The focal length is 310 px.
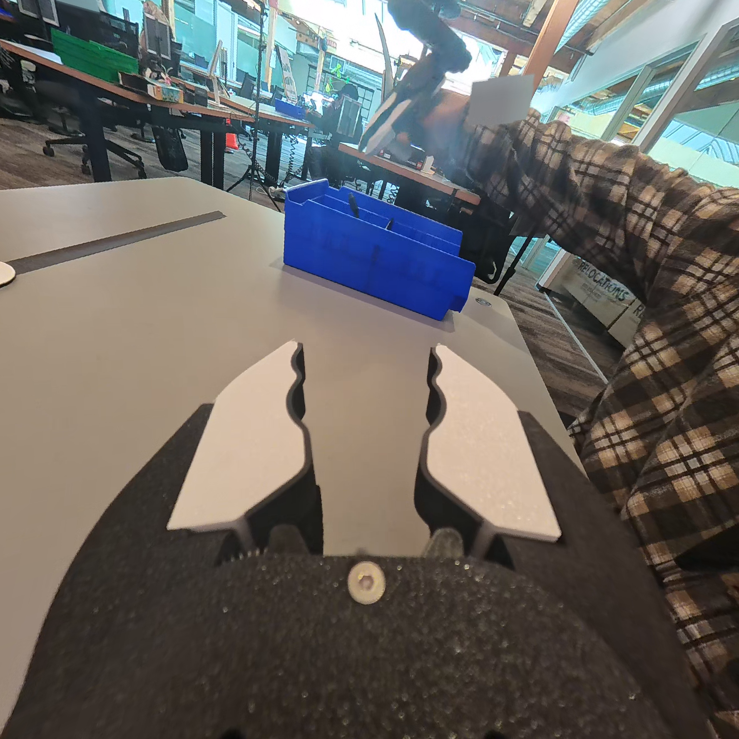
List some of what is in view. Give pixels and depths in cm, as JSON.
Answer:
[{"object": "plaid sleeve", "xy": [599, 224], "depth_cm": 42.9}, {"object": "blue bin", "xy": [372, 263], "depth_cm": 45.2}, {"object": "dark strip", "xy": [121, 240], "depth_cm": 38.8}]

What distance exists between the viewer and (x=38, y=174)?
2175mm

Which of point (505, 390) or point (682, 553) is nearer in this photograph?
point (682, 553)

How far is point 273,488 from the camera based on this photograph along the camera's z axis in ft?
0.221

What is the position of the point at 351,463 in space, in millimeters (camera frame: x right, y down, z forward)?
(-13, 72, 239)

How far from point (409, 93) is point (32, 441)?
1.856 ft

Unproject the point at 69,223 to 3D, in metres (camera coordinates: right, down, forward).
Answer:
(-0.369, -0.180, 0.381)

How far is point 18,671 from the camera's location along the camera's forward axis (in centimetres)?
11.9

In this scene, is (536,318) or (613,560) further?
(536,318)

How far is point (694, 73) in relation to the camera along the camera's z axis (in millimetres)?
2702

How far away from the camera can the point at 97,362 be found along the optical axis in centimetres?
23.9

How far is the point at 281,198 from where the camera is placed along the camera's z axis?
3563mm

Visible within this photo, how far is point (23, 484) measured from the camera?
0.165m

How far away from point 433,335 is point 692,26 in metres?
4.955

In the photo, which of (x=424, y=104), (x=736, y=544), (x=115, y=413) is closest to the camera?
(x=115, y=413)

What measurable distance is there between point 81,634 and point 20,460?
0.649 ft

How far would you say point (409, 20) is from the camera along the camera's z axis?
1.242 feet

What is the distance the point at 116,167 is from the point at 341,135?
85.47 inches
